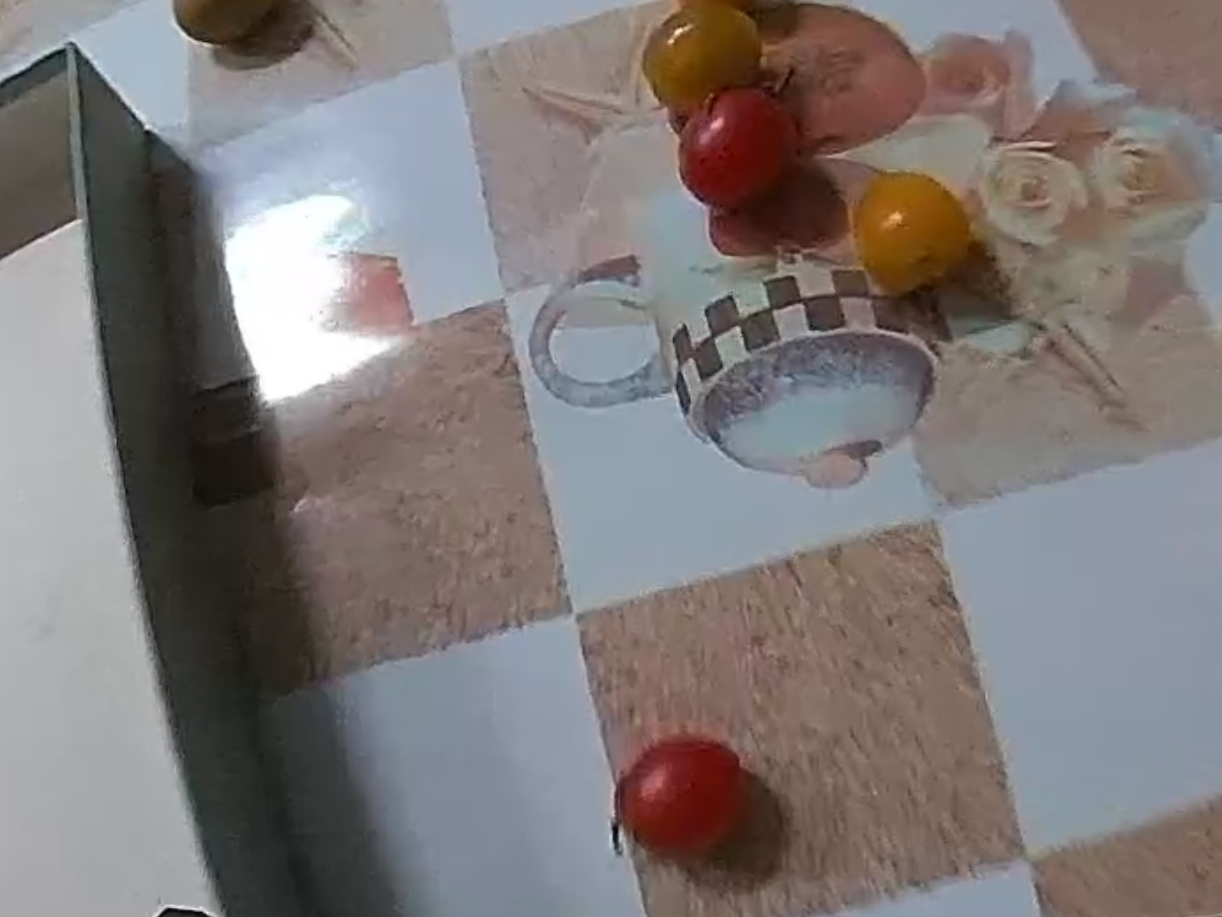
In camera coordinates, the small red tomato at x=684, y=790 has a depth of seventeen centimetres.
Edge to edge, the small red tomato at x=684, y=790 spans two centimetres.
